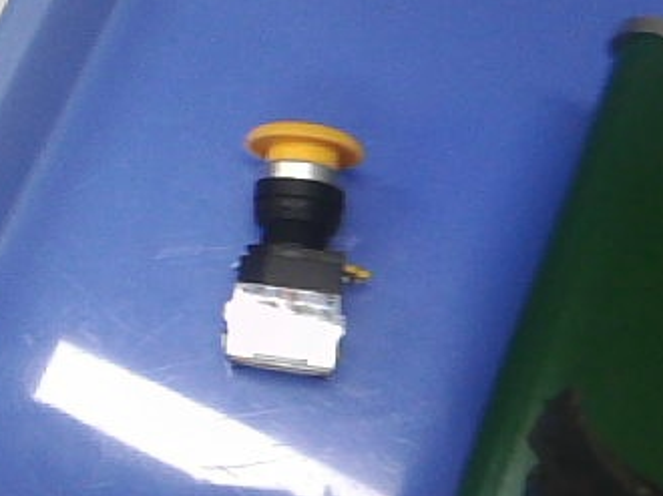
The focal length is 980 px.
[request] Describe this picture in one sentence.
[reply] A push-button switch with a yellow-orange mushroom-shaped head lies on a shiny blue surface, with a large dark green object along the right side.
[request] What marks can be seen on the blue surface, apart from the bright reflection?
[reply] It has some fine, pale scratches.
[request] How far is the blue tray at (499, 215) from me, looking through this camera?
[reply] 13.4 inches
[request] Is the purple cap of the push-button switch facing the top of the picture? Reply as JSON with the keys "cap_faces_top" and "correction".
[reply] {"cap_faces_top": true, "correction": "The cap is yellow-orange, not purple."}
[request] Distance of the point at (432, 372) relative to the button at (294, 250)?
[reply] 2.5 inches
